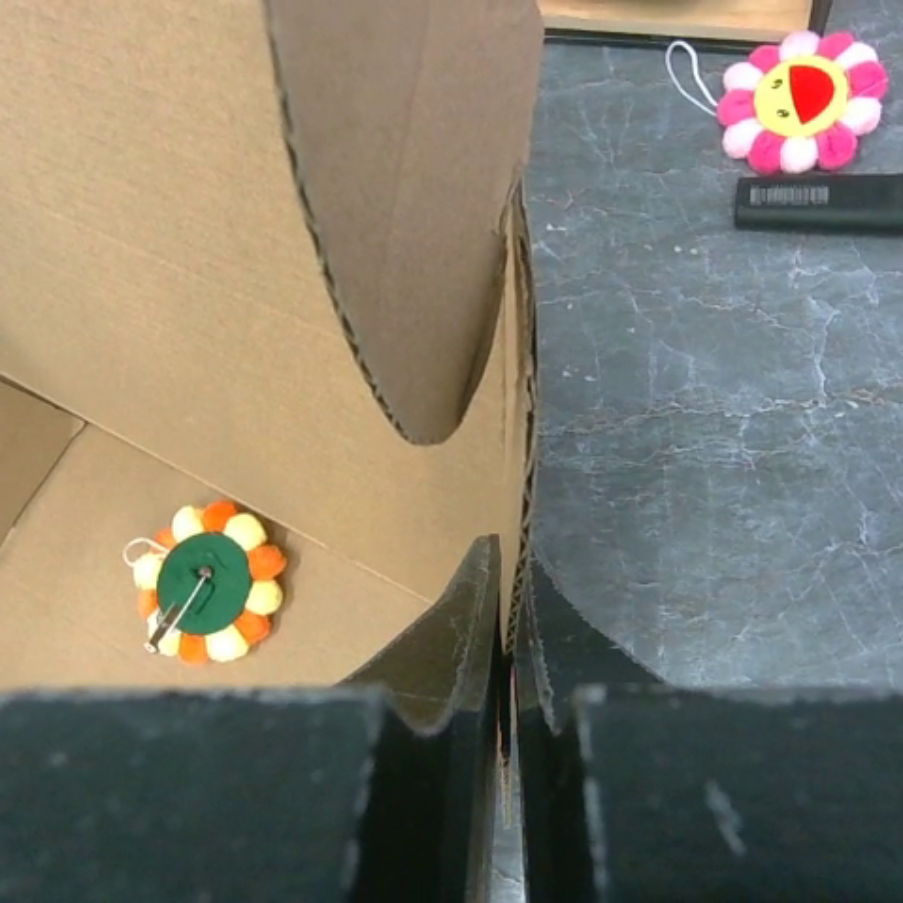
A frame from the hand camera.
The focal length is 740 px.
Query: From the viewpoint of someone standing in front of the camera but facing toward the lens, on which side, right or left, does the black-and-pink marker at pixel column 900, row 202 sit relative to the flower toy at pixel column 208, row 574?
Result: Left
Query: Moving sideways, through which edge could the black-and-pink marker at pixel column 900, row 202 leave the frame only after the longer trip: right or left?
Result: Left
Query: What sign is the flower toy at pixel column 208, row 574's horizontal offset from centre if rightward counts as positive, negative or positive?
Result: Negative
